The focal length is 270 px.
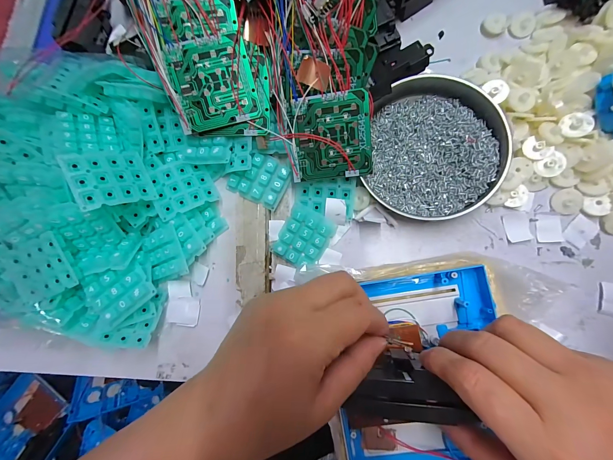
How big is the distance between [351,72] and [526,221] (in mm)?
212

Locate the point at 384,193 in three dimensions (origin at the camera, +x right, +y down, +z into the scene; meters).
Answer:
(0.077, -0.036, 0.264)

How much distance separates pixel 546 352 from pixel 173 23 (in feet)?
1.16

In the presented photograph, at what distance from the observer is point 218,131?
0.844 feet

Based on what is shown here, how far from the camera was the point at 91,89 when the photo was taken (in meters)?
0.25

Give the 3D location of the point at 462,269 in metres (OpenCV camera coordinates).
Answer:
(0.129, 0.033, 0.222)

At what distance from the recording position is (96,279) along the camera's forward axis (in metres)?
0.25

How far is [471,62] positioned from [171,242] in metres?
0.35

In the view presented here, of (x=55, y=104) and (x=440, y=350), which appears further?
(x=55, y=104)

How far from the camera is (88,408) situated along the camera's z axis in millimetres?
508

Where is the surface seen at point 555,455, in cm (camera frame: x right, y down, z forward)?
(11.0, 10.0, 11.8)

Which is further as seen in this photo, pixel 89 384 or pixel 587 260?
pixel 89 384

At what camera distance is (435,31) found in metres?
0.28

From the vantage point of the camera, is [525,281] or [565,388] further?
[525,281]

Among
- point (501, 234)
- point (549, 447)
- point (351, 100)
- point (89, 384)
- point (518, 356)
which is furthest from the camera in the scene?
point (89, 384)

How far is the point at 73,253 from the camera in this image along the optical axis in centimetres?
24.6

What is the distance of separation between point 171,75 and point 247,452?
0.917ft

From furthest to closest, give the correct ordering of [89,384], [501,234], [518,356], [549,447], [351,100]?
[89,384] → [501,234] → [351,100] → [518,356] → [549,447]

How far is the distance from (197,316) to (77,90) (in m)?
0.24

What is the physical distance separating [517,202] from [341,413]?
0.802ft

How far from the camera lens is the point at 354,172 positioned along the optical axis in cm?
24.8

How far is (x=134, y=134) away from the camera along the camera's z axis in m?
0.25

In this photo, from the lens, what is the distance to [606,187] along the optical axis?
0.24 metres
